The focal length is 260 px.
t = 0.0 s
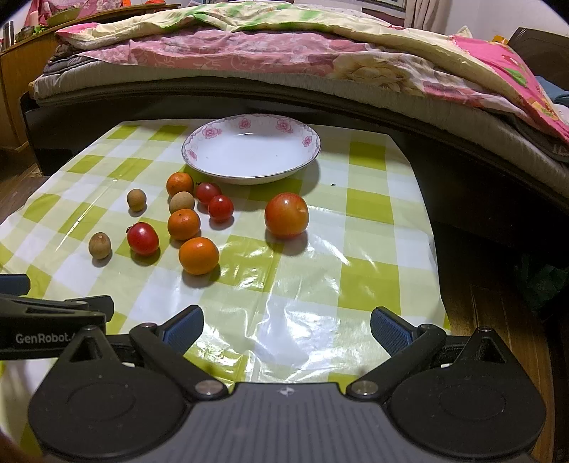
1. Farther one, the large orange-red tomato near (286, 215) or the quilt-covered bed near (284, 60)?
quilt-covered bed
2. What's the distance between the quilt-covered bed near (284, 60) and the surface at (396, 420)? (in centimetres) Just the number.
41.6
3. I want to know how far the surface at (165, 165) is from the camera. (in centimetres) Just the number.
34.1
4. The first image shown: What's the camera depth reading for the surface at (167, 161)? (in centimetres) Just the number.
34.8
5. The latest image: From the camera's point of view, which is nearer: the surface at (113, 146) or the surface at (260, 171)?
surface at (260, 171)
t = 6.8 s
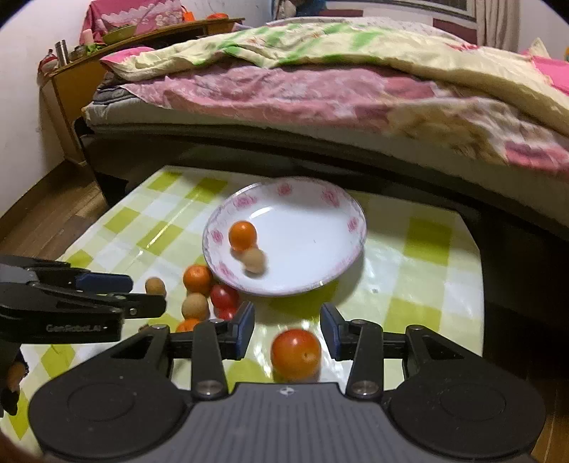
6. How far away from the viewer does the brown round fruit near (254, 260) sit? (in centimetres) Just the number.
27.7
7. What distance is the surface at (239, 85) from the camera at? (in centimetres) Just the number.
32.9
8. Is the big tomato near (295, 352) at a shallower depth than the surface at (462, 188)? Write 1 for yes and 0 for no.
1
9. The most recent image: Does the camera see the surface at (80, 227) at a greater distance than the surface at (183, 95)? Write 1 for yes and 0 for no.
1
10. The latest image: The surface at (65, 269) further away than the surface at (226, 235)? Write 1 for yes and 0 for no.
0
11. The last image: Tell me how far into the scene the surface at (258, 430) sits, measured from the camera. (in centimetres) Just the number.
4.4
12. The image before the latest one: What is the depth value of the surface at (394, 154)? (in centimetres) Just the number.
37.5
